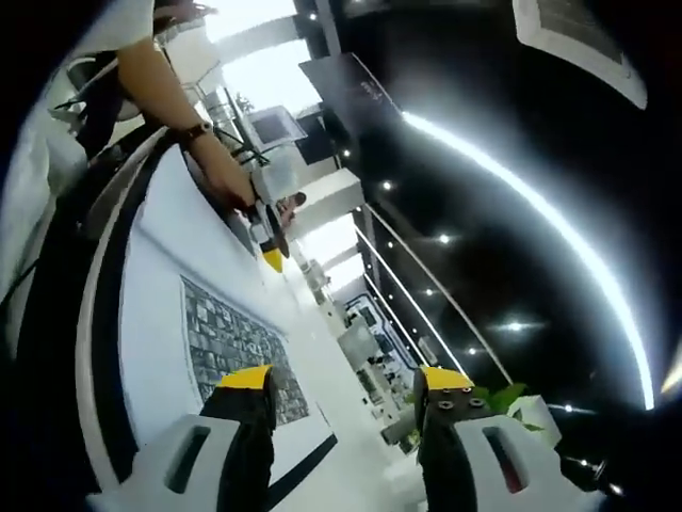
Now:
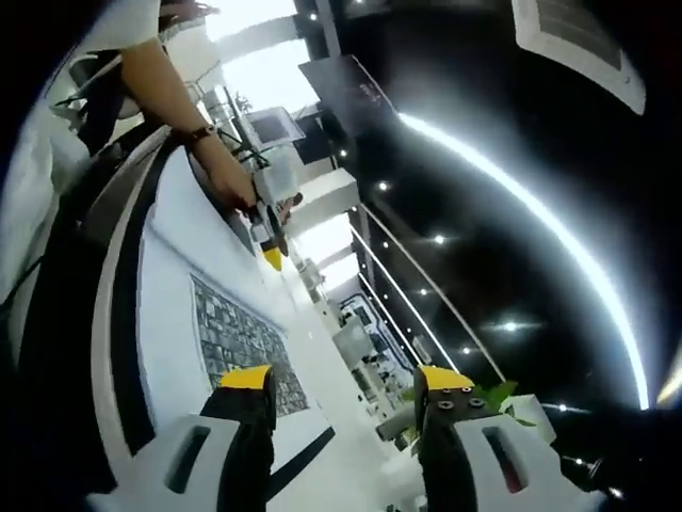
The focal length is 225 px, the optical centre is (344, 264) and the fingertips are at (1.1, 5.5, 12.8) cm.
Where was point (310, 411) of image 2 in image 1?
[311, 418]
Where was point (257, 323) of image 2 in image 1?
[256, 328]
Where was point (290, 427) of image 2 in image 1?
[289, 435]
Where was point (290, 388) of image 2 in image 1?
[290, 395]
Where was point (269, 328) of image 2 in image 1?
[268, 331]
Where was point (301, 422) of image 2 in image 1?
[300, 431]
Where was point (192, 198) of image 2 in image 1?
[187, 197]
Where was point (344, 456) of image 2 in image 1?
[347, 461]
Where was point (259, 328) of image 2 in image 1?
[258, 332]
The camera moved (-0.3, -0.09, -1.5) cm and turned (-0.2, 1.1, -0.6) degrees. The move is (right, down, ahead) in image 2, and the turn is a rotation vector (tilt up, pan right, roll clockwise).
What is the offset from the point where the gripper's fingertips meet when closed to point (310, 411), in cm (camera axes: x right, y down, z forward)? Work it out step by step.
Same point in image 1: (311, 418)
Lens distortion: too large to triangulate
Depth by eye ≈ 25.9 cm
Right of the camera ≈ -4.7 cm
Down from the camera ≈ 20.1 cm
Offset = (right, down, depth) - fingertips = (-4.7, 20.1, 25.9) - (1.1, 5.5, 12.8) = (-5.8, 14.6, 13.1) cm
Would the fingertips close on that exact spot? no
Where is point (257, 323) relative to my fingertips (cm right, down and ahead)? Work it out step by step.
Same point in image 1: (256, 328)
Lens distortion: small
Without the rotation = (256, 328) rotated by (0.2, -1.1, 0.6) degrees = (250, 327)
Parallax in x = 250 - 257 = -7 px, too small to triangulate
Depth by eye ≈ 26.2 cm
Right of the camera ≈ -11.0 cm
Down from the camera ≈ 7.5 cm
Offset = (right, down, depth) - fingertips = (-11.0, 7.5, 26.2) - (1.1, 5.5, 12.8) = (-12.1, 2.0, 13.4) cm
Would the fingertips close on that exact spot? no
